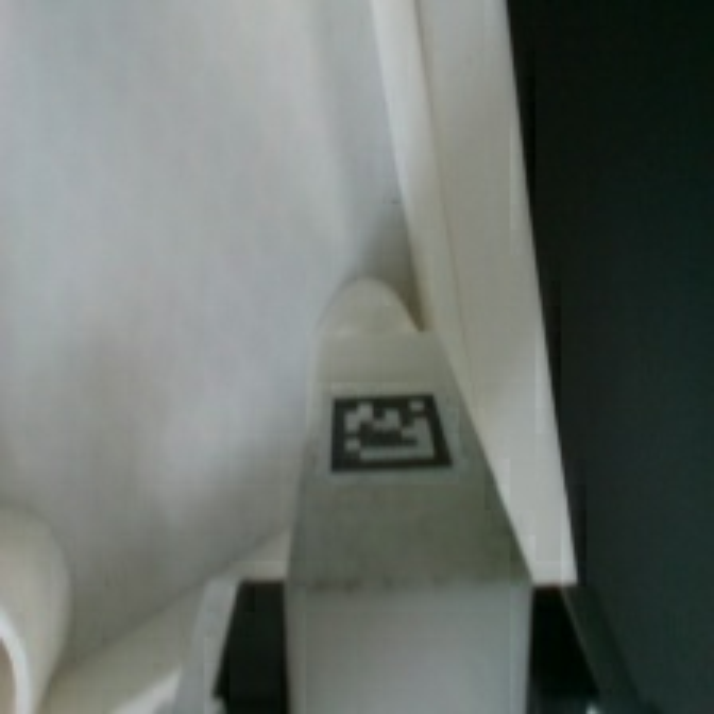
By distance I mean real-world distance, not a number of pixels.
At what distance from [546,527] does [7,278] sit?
15.7 centimetres

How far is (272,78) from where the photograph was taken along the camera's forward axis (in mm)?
143

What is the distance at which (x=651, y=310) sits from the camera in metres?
0.170

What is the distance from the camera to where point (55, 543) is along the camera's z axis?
0.506 ft

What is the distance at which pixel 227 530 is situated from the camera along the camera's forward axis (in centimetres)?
16.1

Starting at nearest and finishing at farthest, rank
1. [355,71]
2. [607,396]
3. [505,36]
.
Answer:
[505,36]
[355,71]
[607,396]

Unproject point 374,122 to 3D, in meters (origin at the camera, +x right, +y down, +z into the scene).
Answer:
(0.004, -0.038, 0.148)

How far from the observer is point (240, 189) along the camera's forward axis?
0.146 metres

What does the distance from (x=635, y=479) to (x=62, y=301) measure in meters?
0.188

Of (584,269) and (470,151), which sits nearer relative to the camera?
(470,151)

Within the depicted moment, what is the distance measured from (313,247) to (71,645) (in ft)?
0.344

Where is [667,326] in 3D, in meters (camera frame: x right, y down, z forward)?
(0.103, -0.005, 0.171)

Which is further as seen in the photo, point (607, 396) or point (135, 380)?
point (607, 396)

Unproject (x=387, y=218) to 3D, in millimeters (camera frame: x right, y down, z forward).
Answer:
(8, -23, 152)

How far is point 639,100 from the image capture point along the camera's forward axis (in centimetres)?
15.8

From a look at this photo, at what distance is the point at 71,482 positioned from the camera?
15.3 centimetres

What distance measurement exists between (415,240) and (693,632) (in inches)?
5.69

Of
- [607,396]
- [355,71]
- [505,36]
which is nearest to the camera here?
[505,36]

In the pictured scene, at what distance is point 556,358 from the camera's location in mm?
168

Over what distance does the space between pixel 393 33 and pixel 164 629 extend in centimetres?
11.8

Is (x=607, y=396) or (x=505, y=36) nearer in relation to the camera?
(x=505, y=36)

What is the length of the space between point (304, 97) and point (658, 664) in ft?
0.572

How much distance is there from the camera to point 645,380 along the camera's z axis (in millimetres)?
173
